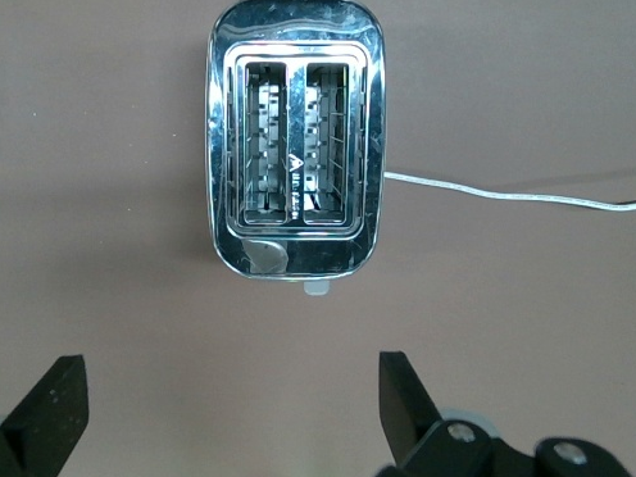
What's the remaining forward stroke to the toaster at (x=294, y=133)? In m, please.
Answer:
0.278 m.
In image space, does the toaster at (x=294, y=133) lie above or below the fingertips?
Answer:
Above.
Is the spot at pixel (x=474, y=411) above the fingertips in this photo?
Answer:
No.
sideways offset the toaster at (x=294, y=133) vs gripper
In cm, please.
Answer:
3.8 cm right.
